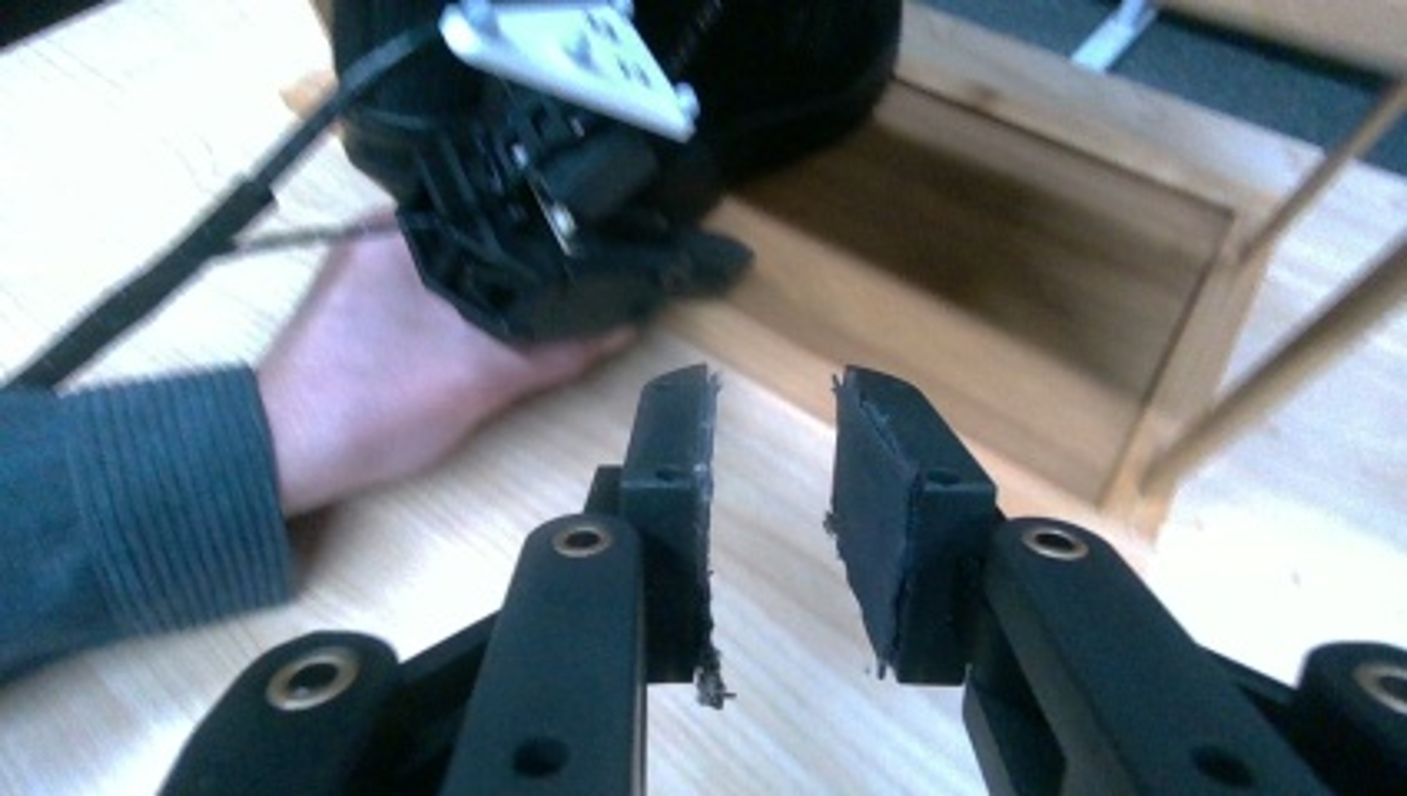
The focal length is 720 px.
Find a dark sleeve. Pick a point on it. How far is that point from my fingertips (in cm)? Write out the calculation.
Where the fingertips would meet: pixel (759, 439), depth ≈ 11.2 cm
Dark sleeve: pixel (144, 538), depth ≈ 19.6 cm
Ahead = object depth - fingertip depth = 19.6 - 11.2 = 8.4 cm
Right of the fingertips ≈ -16.2 cm
Down from the fingertips ≈ 3.2 cm
Distance = √(ahead² + right² + down²) = √(8.4² + (-16.2)² + 3.2²) = 18.5 cm
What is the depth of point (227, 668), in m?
0.237
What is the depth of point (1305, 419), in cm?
28.6
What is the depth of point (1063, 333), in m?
0.304
